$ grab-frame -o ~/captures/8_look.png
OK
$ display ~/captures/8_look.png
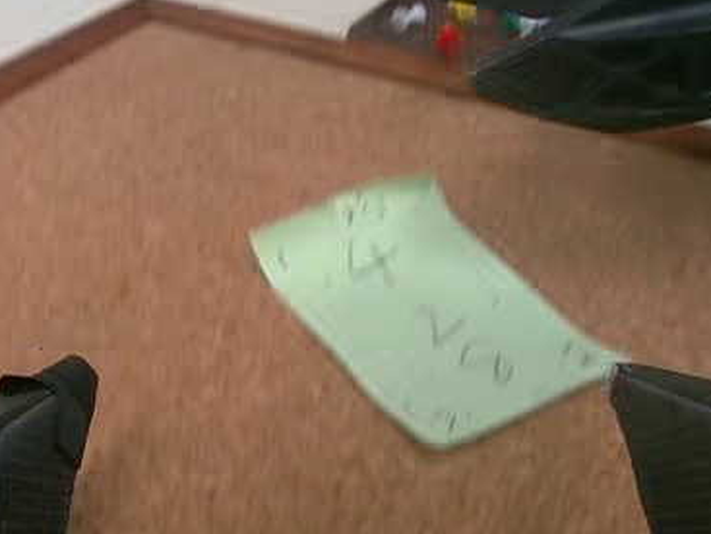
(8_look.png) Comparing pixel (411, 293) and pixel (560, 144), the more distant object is pixel (560, 144).
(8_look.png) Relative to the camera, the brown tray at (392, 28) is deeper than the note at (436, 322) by 0.133 m.
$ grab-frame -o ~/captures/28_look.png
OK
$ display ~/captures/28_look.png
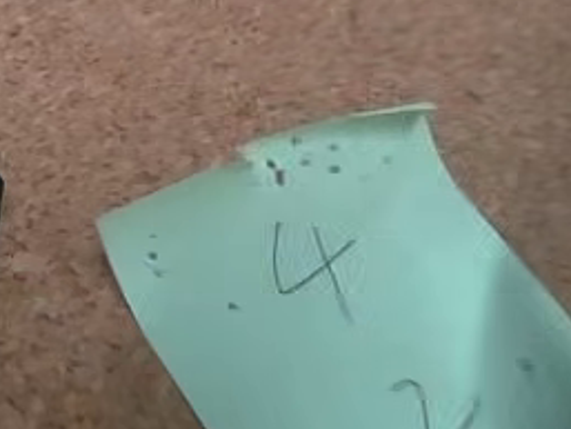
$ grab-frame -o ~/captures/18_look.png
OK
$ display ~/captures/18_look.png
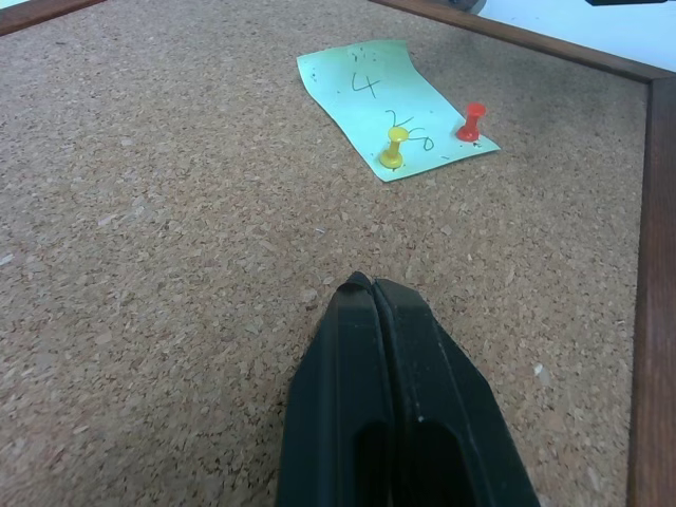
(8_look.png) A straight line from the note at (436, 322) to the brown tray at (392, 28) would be 0.168 m long.
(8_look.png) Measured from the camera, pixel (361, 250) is 0.184 m away.
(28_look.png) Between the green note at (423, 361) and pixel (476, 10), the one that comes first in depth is the green note at (423, 361).
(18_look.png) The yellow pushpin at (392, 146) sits 0.138 m from the camera.
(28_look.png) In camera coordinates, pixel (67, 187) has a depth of 0.120 m.
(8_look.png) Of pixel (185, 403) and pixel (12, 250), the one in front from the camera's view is pixel (185, 403).
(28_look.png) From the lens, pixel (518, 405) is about 0.112 m away.
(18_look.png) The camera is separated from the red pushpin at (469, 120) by 0.151 m.
